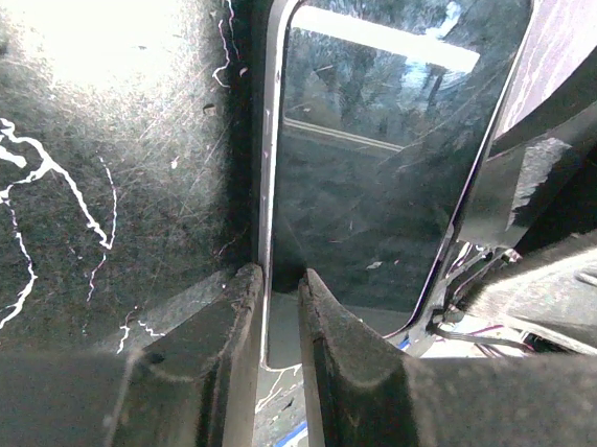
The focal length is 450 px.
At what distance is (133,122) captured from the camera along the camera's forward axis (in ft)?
0.33

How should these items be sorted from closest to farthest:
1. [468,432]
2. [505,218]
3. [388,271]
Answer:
[468,432] < [388,271] < [505,218]

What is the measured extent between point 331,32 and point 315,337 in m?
0.07

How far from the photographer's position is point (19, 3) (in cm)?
7.2

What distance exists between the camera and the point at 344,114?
117 mm

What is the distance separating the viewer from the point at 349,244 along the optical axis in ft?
0.49

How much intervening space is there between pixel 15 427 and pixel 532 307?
5.78 inches

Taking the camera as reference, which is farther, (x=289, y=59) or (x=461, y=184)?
(x=461, y=184)

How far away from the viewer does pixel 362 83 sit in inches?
4.43

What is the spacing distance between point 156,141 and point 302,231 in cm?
5.2

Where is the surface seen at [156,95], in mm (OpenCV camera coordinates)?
(-32, -29, 100)

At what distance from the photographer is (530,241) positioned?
20.0cm

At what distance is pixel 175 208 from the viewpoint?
0.12 metres

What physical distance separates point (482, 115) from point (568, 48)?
0.22m

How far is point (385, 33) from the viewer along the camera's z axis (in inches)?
4.17

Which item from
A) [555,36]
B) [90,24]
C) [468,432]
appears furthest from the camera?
[555,36]

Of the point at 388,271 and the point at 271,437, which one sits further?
the point at 271,437

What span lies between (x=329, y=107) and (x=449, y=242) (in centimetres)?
8.0

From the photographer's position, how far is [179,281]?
13.9 centimetres

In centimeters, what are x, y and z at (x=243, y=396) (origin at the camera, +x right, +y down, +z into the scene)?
(-1.1, 3.5, 9.2)

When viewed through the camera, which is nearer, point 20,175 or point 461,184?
point 20,175

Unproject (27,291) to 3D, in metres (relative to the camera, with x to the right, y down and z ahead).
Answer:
(-0.063, 0.016, 0.102)

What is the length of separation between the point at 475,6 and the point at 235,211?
0.282 feet
